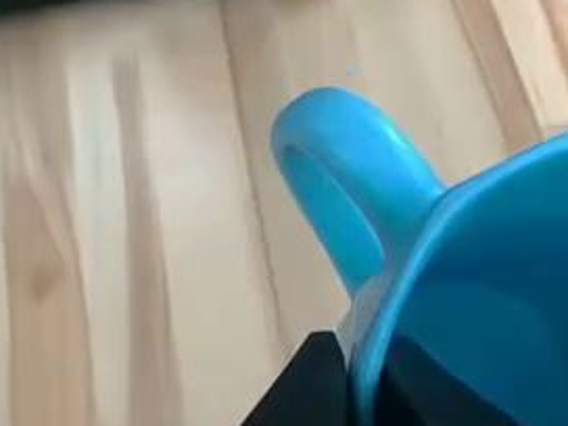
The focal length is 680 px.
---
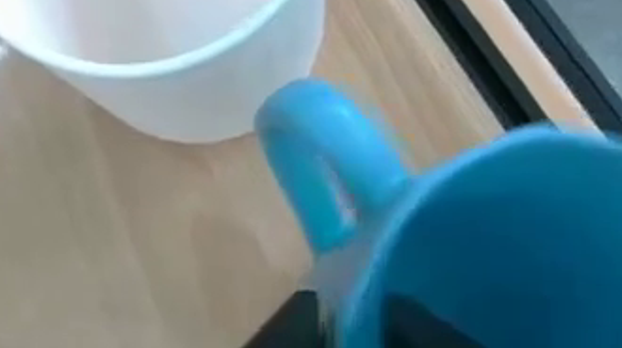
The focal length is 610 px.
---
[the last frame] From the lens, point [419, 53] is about twenty-two centimetres away.
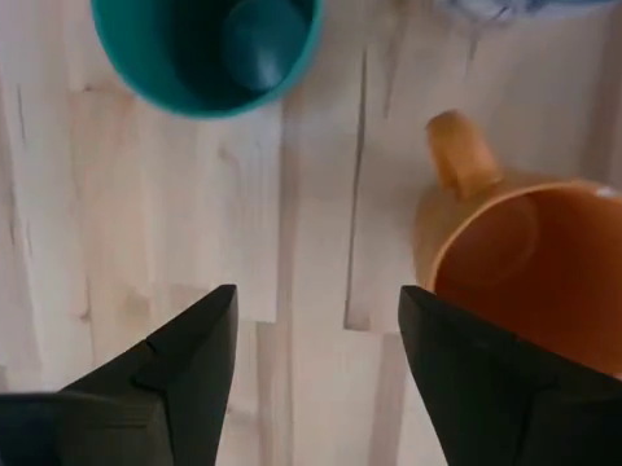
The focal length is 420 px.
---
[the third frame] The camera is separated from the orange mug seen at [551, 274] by twenty-two centimetres.
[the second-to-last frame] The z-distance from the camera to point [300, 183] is fourteen centimetres.
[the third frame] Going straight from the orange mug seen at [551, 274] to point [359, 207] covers ten centimetres.
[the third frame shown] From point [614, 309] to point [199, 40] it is twenty-three centimetres.
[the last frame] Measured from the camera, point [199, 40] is twenty-one centimetres away.
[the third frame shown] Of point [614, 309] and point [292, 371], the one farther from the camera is point [292, 371].
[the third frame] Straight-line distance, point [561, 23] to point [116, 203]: twenty-seven centimetres.
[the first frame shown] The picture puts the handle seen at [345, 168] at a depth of twelve centimetres.
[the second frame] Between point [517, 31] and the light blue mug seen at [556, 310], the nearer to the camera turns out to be the light blue mug seen at [556, 310].
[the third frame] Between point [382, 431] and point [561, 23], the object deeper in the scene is point [382, 431].
